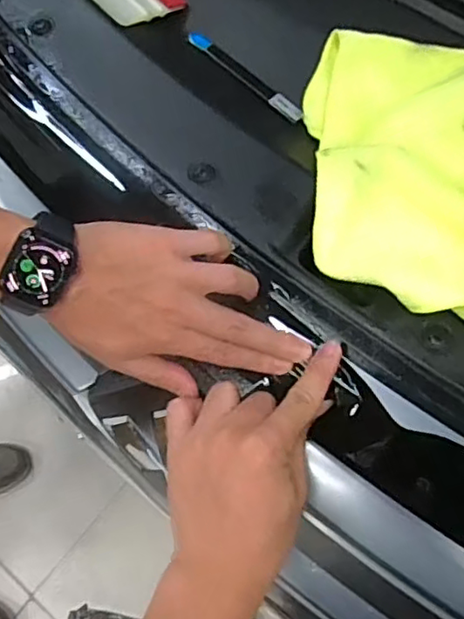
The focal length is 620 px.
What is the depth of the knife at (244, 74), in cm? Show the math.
Edges: (190, 32), (302, 121)
Real size parallel to the image plane ≈ 12.0 cm
Size in the image = √((302 − 190)² + (121 − 32)²) = 143 px
Depth = focal length × real size ÷ size in the image = 620 × 12.0 ÷ 143 = 52.0 cm
